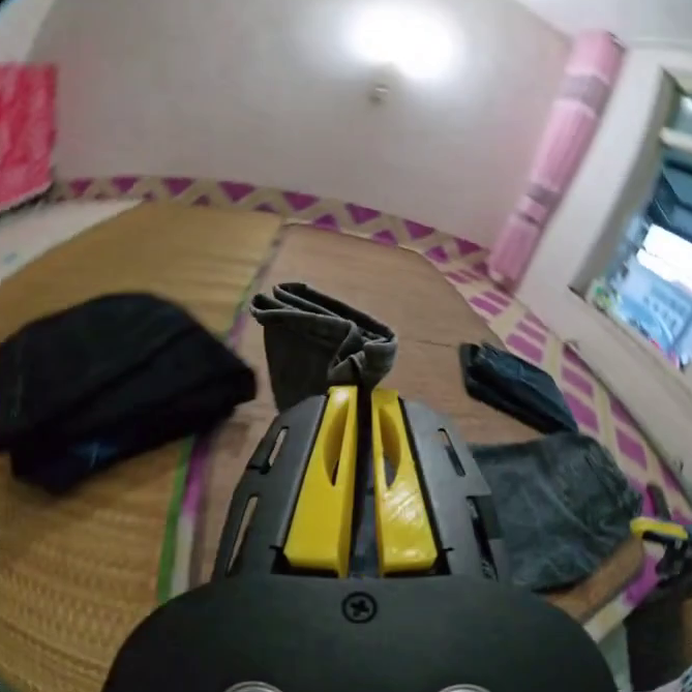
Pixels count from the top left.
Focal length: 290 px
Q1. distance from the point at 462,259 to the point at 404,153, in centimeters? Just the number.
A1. 85.4

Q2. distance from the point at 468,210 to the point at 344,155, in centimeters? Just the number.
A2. 88.7

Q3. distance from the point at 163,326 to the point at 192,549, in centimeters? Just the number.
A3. 33.8

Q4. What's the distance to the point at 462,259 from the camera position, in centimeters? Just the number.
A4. 200.1

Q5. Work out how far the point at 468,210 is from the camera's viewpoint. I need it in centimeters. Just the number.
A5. 179.2

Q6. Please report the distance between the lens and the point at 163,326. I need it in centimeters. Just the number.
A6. 43.0

